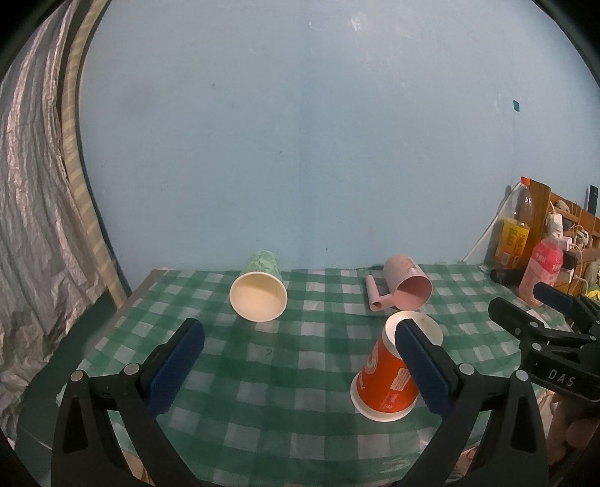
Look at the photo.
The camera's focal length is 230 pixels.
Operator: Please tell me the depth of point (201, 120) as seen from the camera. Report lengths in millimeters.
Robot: 358 millimeters
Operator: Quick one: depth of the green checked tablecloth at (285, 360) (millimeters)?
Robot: 282 millimeters
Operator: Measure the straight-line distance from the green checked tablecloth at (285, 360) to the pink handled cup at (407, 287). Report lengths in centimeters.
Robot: 26.9 centimeters
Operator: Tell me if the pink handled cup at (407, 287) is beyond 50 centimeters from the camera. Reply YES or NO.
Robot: NO
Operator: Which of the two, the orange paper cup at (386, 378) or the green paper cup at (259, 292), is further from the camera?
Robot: the green paper cup
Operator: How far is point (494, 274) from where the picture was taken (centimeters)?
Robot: 41.7 centimeters
